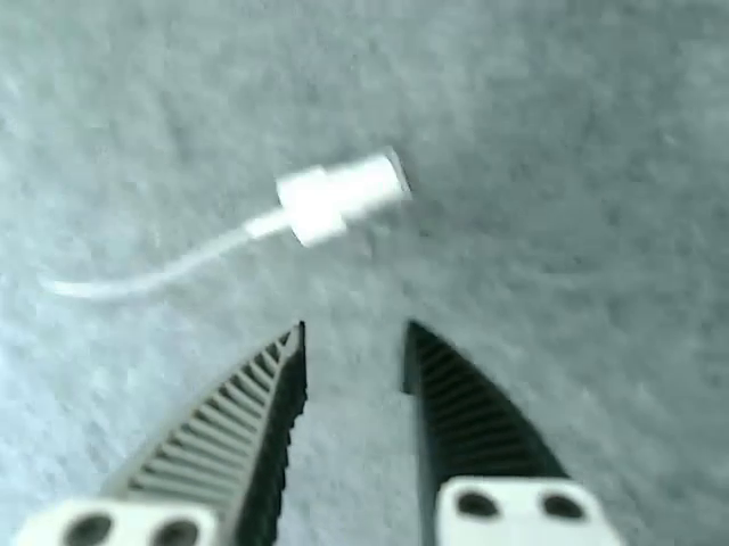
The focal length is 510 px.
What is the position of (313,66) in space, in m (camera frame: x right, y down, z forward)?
(-0.020, -0.085, 0.207)

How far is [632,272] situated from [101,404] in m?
0.232

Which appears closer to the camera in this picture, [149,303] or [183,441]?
[183,441]

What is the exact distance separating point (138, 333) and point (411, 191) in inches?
5.48

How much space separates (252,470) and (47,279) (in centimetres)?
21.1

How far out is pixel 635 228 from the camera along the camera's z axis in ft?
0.586

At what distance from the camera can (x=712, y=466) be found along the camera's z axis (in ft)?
0.576

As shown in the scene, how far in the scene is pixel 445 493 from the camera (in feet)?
0.249

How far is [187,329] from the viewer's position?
8.93 inches

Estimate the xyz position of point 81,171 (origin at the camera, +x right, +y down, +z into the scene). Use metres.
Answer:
(-0.131, -0.049, 0.241)

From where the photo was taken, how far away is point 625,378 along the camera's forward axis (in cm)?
18.1

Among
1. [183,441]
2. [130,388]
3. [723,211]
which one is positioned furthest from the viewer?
[130,388]

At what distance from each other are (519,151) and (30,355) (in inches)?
9.53

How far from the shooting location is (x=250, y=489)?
0.267ft

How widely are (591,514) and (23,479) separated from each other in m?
0.274

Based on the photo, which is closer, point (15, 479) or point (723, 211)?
point (723, 211)

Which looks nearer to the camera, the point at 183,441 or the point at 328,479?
the point at 183,441

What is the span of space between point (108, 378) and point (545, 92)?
0.222 m

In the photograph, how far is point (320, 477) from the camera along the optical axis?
212 mm

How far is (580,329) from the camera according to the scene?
0.184 metres

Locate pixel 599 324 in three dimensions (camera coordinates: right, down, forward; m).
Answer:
(0.083, 0.017, 0.182)

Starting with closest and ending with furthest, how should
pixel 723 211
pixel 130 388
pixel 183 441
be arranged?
pixel 183 441
pixel 723 211
pixel 130 388

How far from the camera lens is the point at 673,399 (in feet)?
0.580
